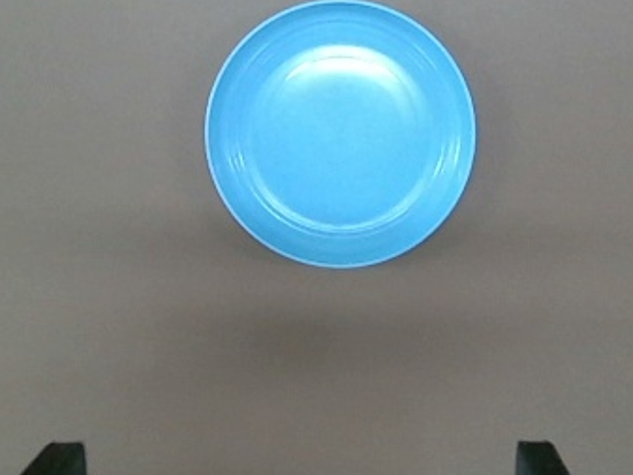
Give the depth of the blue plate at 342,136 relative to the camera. Around 54.5 centimetres.
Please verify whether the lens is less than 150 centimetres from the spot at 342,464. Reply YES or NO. YES.
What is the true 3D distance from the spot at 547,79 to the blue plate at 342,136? Around 16.1 centimetres.
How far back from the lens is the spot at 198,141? Around 55.9 centimetres.
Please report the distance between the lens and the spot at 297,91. Around 53.9 centimetres.
